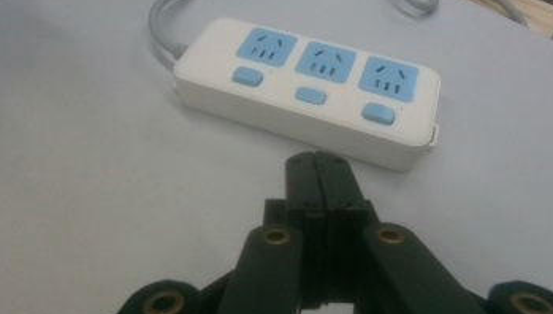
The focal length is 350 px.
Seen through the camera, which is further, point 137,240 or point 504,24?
point 504,24

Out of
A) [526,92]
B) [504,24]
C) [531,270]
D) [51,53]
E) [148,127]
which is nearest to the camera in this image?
[531,270]

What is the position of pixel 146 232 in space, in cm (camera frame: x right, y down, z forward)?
(-7.2, 4.2, 19.3)

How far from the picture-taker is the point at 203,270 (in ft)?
0.593

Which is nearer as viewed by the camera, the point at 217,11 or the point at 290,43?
the point at 290,43

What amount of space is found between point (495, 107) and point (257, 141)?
6.87 inches

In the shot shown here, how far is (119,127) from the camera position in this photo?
23.3 centimetres

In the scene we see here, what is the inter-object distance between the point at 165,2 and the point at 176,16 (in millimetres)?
14

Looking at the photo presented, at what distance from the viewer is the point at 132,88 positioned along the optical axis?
10.00 inches

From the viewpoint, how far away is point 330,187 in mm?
92

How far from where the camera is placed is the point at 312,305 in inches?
3.16

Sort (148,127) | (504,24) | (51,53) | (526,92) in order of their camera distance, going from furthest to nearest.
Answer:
(504,24) → (51,53) → (526,92) → (148,127)

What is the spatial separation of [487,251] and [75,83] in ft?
0.965

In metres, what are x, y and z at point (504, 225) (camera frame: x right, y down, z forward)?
(0.132, 0.040, 0.195)

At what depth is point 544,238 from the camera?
0.624 ft

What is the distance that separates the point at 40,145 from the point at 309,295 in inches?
8.67

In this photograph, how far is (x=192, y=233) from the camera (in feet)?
0.629

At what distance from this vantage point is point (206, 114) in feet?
0.785

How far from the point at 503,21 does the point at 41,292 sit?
0.396 metres

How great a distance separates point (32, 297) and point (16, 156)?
0.312ft

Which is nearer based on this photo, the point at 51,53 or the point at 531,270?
the point at 531,270

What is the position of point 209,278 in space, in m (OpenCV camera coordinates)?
(-0.034, 0.063, 0.179)

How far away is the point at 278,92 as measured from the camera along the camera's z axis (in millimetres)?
211
